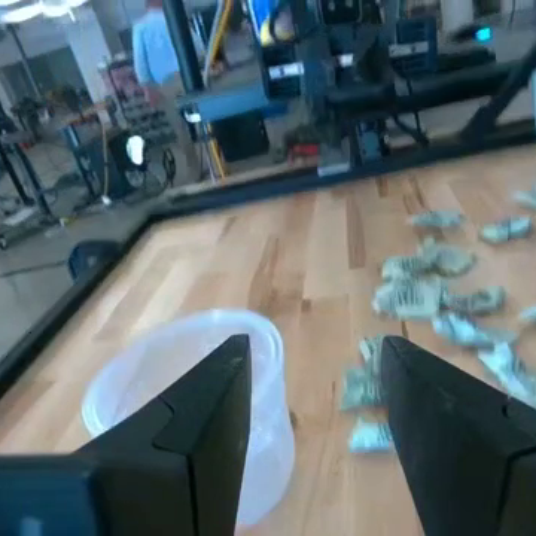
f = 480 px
To slide the translucent round cup at pixel x=177, y=343 toward the centre of the photo, which side of it should I push, left or right?
Answer:
left
Moving sideways at a steady speed, the translucent round cup at pixel x=177, y=343 would exit the picture quickest by heading which way, right or left?
Answer:
left
